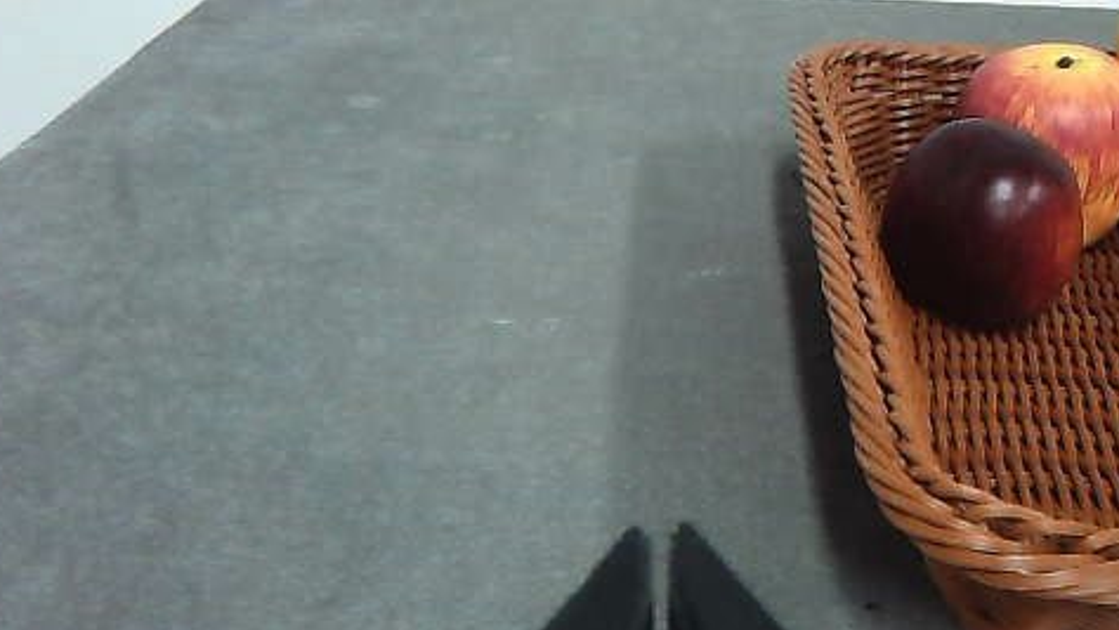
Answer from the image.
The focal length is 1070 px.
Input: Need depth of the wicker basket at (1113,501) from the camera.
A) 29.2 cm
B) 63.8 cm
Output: A
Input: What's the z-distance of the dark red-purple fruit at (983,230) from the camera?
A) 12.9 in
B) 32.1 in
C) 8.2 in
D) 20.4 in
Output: A
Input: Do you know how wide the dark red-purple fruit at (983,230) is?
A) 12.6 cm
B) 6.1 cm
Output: B
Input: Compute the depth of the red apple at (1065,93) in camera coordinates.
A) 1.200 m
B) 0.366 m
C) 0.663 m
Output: B
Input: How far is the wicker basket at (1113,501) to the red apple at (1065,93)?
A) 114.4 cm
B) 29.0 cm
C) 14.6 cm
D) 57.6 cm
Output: C
